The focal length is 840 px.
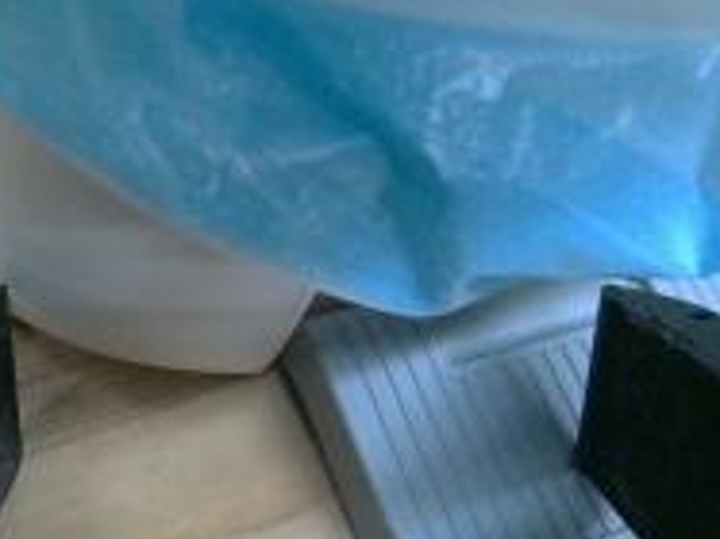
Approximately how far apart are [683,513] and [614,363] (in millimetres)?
17

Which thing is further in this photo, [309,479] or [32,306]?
[309,479]

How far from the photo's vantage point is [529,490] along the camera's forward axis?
97 mm

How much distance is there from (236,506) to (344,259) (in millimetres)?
40

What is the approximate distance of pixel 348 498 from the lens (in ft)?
0.351

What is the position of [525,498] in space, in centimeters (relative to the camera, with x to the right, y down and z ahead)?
(1.8, 2.5, 9.6)

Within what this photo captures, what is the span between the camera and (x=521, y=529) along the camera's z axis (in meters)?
0.094

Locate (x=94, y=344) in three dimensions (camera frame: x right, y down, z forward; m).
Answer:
(-0.033, 0.009, 0.100)

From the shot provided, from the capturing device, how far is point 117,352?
0.332ft

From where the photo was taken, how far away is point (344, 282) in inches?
3.36

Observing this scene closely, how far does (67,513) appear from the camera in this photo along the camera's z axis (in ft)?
0.319

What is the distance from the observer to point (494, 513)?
94mm

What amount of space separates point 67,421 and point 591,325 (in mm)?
67

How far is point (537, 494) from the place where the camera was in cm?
9.7

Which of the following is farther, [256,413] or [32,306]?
[256,413]

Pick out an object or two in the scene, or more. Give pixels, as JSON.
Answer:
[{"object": "plastic liner", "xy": [475, 163]}]
